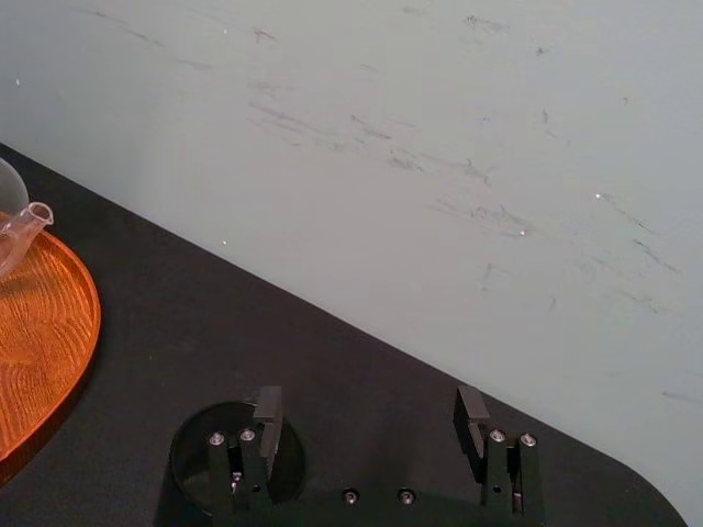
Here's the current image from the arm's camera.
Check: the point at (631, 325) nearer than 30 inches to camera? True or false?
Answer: true
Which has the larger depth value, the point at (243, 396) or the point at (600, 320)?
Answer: point at (600, 320)
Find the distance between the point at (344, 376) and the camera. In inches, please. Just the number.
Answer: 14.6
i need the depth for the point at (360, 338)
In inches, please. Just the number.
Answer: 16.9
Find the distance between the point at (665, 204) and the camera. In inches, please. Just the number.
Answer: 12.8
